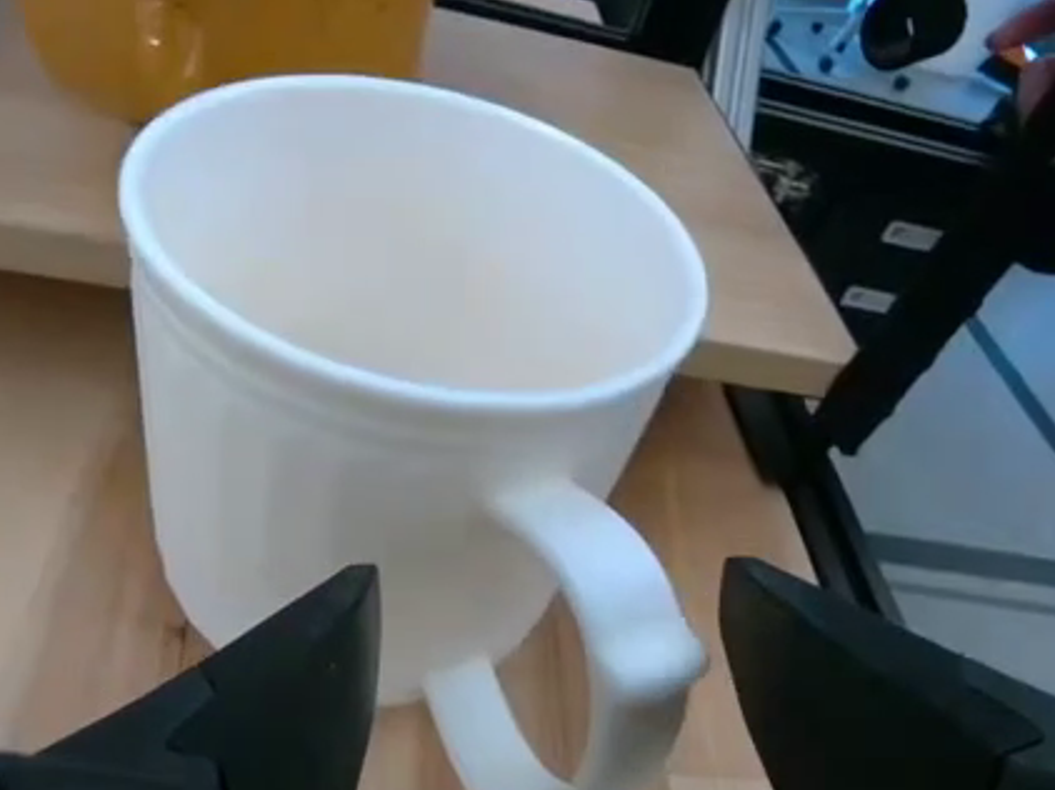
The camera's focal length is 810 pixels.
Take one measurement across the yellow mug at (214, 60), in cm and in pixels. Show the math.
Actual size ≈ 9.3 cm
Opposite edges: (41, 60), (418, 60)
Apparent size = 418 - 41 = 377 px
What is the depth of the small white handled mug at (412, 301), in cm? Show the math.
Actual size ≈ 10.8 cm
Opposite edges: (410, 698), (414, 83)
Apparent size = √((414 - 410)² + (698 - 83)²) = 615 px
Depth = focal length · actual size / apparent size = 810 · 10.8 / 615 = 14.2 cm
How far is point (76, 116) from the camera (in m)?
0.201
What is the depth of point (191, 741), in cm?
6.1
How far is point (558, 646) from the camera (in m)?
0.184
